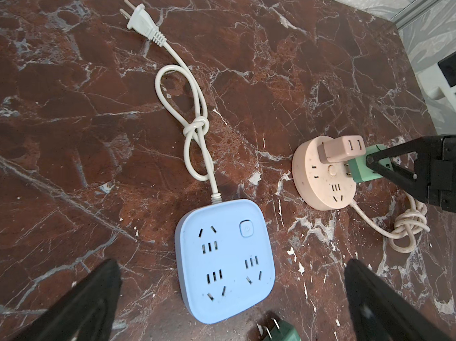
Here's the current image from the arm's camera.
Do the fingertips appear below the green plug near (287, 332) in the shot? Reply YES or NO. NO
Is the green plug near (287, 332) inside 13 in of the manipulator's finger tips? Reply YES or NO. YES
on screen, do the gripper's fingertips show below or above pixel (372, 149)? below
